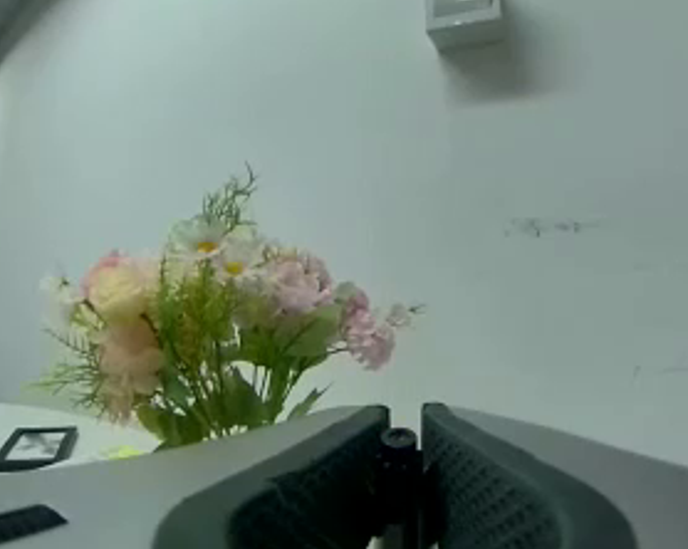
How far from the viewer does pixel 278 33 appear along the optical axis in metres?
0.520

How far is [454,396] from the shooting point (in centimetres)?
39.0

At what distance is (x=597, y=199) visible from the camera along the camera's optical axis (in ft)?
1.033

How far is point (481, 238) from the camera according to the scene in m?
0.375

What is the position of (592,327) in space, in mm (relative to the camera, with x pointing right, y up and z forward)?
(241, -59, 321)

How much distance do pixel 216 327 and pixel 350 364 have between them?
24.1cm

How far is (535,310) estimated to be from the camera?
1.142 feet

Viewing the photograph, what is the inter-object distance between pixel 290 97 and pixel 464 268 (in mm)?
344

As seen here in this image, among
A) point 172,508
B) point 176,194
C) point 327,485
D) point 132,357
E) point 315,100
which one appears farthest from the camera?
point 176,194

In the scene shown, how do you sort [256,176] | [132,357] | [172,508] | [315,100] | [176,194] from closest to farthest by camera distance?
[172,508] → [132,357] → [315,100] → [256,176] → [176,194]

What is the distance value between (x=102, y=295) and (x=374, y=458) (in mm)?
188

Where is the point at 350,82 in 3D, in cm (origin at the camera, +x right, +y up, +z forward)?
(0.3, 25.2, 45.4)

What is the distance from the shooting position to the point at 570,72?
320 millimetres

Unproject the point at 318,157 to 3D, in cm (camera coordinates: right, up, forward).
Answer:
(-3.6, 15.3, 47.7)

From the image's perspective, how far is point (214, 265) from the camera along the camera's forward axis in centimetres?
22.4

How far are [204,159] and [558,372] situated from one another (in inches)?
23.06

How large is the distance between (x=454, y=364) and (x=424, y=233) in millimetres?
147

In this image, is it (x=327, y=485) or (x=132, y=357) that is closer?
(x=327, y=485)

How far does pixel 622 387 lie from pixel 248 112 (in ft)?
1.986

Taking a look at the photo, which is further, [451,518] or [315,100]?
[315,100]

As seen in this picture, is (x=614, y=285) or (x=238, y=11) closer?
(x=614, y=285)

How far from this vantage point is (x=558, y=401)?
337 millimetres

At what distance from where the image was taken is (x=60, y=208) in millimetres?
880
